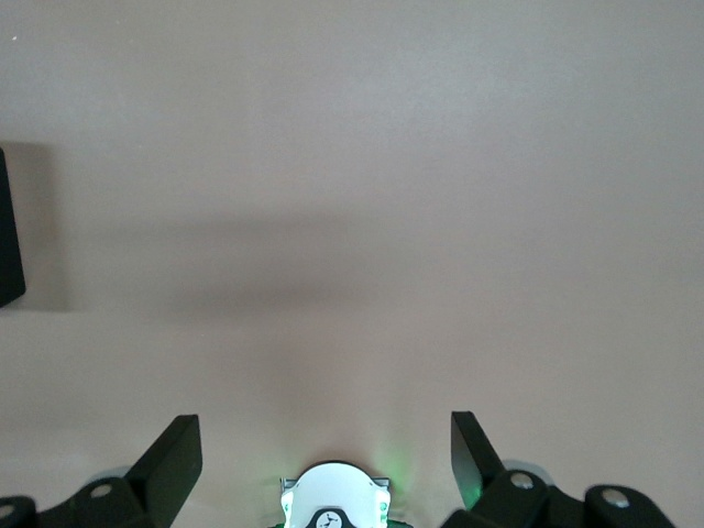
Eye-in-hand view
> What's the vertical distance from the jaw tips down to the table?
About 46.4cm.
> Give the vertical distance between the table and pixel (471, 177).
About 0.0cm.
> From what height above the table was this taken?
About 60.5cm.
